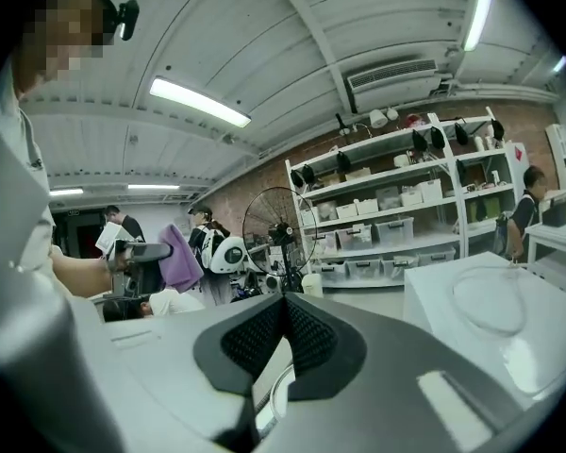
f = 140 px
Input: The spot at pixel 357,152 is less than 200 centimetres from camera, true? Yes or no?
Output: yes
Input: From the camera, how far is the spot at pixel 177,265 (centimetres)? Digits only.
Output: 22.6
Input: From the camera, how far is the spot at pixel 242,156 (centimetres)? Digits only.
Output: 286.1
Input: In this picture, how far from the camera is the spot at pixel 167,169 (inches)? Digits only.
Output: 96.2
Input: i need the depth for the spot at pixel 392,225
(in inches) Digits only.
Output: 49.2
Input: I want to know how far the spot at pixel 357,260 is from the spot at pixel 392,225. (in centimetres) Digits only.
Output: 60.0
